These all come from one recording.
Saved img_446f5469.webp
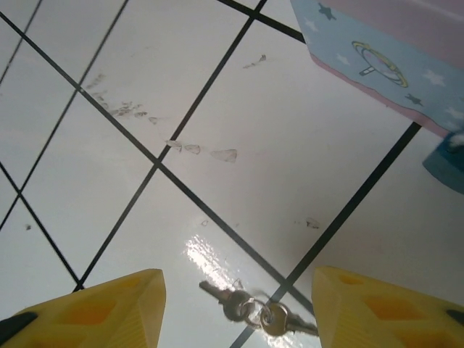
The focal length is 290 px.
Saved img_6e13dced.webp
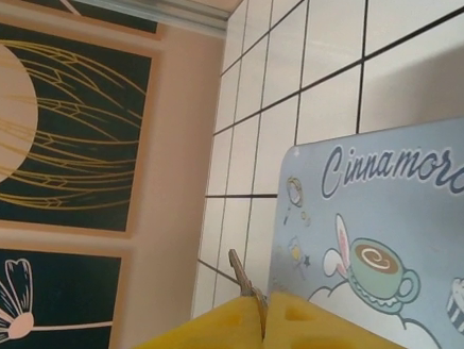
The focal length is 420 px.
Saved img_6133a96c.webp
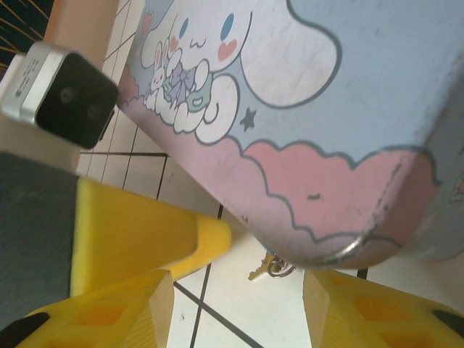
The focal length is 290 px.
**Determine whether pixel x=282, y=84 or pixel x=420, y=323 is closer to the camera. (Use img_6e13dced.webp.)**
pixel x=420, y=323

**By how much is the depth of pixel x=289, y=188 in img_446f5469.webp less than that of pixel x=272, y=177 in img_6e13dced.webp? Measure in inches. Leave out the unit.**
11.7

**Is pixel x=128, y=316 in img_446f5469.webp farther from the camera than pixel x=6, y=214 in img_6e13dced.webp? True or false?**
false

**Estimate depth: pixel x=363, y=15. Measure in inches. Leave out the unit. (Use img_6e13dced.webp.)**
12.2

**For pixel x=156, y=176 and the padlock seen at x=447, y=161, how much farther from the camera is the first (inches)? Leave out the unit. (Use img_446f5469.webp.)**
3.2

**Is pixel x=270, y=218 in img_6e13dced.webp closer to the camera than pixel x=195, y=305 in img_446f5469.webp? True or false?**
false

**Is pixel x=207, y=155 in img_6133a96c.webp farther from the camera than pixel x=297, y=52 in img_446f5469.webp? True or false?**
false

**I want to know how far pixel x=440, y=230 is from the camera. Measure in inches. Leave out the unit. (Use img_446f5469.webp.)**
4.3

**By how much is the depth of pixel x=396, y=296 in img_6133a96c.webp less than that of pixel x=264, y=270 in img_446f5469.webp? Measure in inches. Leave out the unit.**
2.7

